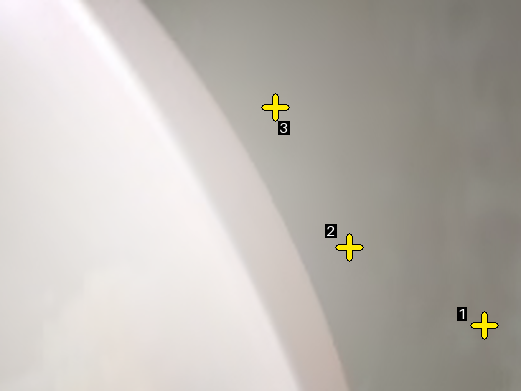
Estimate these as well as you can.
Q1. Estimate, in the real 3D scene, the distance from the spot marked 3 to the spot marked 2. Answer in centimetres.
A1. Approximately 3.7 cm

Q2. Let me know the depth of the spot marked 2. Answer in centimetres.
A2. Approximately 19.6 cm

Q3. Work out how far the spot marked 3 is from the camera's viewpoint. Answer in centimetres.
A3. Approximately 19.8 cm

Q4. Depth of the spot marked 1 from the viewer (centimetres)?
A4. Approximately 19.1 cm

